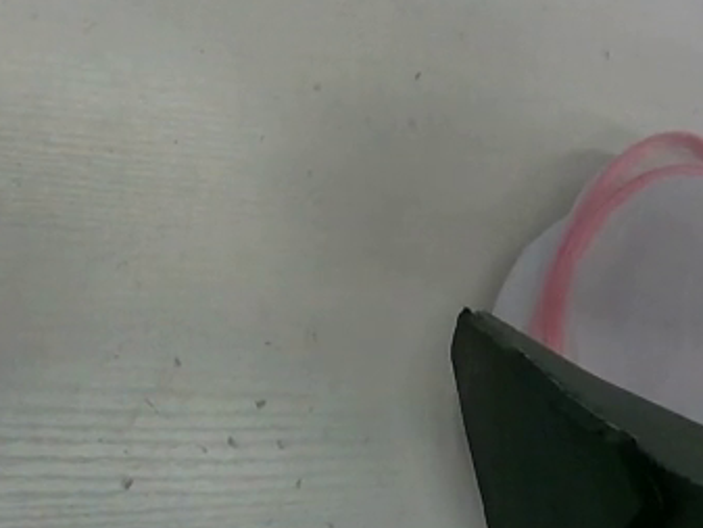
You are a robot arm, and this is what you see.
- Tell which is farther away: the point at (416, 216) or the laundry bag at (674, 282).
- the laundry bag at (674, 282)
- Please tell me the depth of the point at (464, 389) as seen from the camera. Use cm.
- 15.2 cm
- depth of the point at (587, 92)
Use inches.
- 13.9 in
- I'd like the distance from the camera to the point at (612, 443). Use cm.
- 9.4 cm
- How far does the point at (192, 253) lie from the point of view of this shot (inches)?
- 10.4 in
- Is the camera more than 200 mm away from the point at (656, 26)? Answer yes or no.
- yes
